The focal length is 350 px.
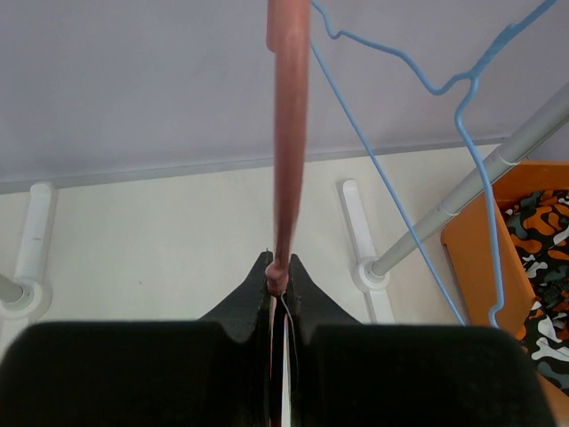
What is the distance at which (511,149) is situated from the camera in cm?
27.7

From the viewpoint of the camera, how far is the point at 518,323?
18.46 inches

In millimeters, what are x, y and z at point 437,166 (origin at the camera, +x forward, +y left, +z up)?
(744, -328, 108)

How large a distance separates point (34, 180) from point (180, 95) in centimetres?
30.1

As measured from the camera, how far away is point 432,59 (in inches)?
21.78

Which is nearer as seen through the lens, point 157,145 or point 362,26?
point 362,26

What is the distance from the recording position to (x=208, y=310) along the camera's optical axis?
526 mm

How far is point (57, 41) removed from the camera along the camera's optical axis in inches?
15.19

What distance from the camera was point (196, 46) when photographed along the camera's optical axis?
0.433 metres

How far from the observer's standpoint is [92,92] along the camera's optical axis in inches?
17.96

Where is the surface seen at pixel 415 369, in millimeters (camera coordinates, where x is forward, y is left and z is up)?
(32, -12, -14)

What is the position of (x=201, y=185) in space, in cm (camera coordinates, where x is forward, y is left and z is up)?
(62.5, 15.2, 5.6)

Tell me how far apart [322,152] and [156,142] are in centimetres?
32.0

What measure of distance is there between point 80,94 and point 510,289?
2.118 ft

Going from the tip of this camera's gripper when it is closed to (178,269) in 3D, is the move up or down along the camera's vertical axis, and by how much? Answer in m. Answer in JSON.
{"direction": "down", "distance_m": 0.065}

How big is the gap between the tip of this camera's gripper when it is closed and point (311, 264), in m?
0.447

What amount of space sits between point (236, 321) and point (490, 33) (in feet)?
2.112

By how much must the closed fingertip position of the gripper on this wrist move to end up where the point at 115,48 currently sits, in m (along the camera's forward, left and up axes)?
(0.261, 0.202, 0.221)

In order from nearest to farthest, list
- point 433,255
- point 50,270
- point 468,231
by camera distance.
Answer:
point 50,270 < point 468,231 < point 433,255

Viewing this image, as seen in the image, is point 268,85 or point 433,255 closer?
point 268,85

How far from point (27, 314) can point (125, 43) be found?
37.6 cm

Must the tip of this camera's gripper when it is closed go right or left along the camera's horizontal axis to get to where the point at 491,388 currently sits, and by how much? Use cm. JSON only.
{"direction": "right", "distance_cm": 2.0}

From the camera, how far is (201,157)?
0.633 meters

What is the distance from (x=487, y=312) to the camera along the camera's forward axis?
54.3cm

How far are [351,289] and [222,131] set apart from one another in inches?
13.52

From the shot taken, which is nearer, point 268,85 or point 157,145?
point 268,85

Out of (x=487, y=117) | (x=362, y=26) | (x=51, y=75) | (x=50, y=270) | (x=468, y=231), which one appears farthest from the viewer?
(x=487, y=117)
